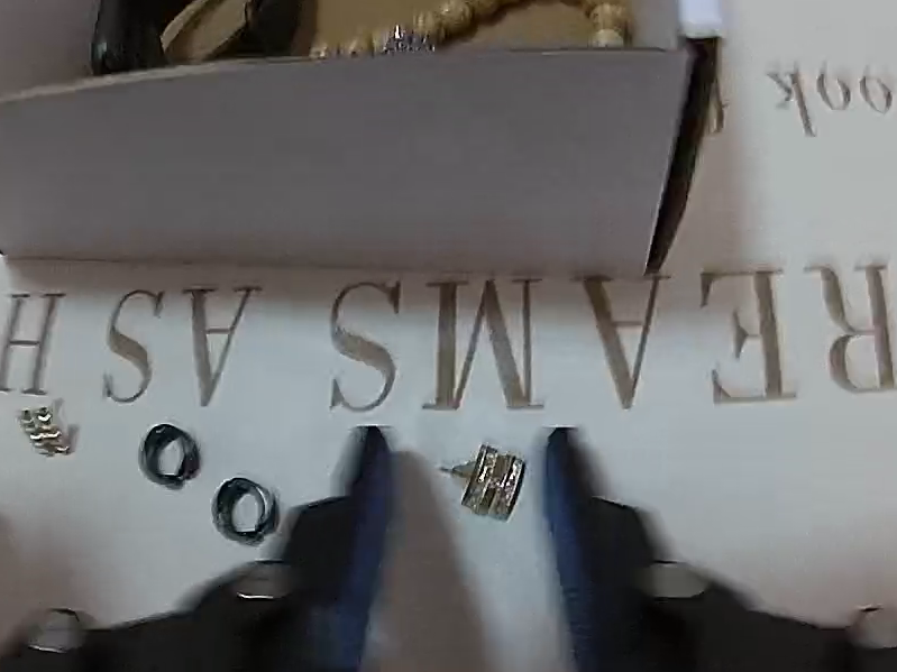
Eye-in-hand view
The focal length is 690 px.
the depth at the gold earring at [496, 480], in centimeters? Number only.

13.1

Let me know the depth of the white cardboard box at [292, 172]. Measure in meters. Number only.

0.116

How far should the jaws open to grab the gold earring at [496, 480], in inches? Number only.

0.6

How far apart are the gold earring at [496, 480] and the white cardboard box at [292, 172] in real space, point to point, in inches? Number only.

2.7

